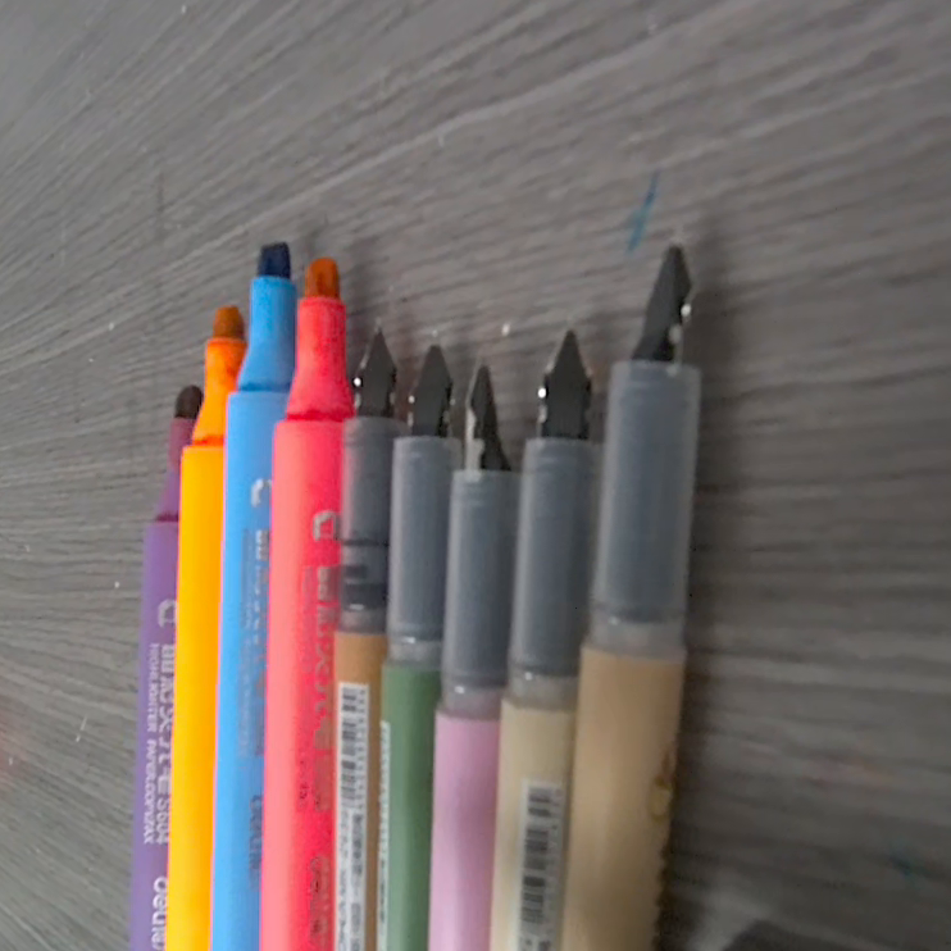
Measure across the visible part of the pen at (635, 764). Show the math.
Physical span ~ 1.1 cm
Edge pixels: (572, 759), (673, 768)
Span in the image = sqrt((673 - 572)**2 + (768 - 759)**2) = 101 px
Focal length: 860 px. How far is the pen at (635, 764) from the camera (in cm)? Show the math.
Distance from the camera = focal length * physical span / span in the image = 860 * 1.1 / 101 = 9.4 cm
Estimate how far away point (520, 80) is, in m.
0.125
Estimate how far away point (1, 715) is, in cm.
27.5
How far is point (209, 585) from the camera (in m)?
0.157
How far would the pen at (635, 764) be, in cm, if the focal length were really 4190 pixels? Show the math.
Distance from the camera = focal length * physical span / span in the image = 4190 * 1.1 / 101 = 45.6 cm
